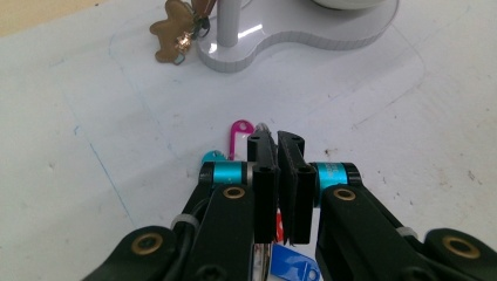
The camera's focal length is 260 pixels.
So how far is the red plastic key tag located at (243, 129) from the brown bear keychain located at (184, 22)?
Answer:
0.110 m.
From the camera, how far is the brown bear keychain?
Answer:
0.228 m.
